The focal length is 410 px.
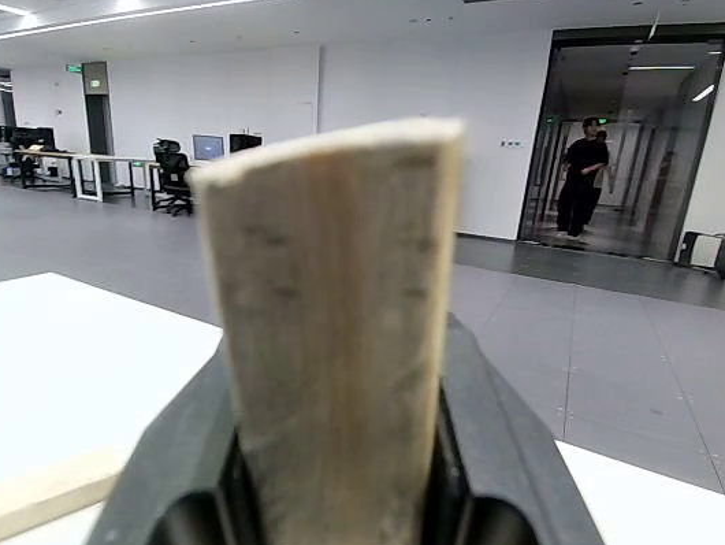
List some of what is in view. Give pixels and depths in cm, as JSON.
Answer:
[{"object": "held leg", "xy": [334, 338], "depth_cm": 5.0}]

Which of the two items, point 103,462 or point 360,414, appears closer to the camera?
point 360,414

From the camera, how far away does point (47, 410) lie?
14.42 inches

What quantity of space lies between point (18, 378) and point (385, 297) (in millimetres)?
512

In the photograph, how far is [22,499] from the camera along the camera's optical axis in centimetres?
25.9

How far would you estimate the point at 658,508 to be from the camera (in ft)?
1.047

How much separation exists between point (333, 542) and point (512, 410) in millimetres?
33

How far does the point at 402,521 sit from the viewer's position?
2.38 inches

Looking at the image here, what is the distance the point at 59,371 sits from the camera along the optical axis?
1.408 feet

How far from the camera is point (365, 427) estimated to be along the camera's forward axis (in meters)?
0.055

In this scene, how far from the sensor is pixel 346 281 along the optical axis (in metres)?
0.048

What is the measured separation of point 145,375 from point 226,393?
43.6 cm

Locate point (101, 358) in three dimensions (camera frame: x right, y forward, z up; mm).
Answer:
(-297, 466, -98)

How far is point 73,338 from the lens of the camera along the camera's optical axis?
50.3 centimetres

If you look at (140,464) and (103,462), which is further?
(103,462)

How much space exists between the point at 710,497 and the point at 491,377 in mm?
407

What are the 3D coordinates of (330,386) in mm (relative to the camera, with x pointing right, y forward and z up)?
(-4, 53, -15)

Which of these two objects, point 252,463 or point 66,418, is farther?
point 66,418
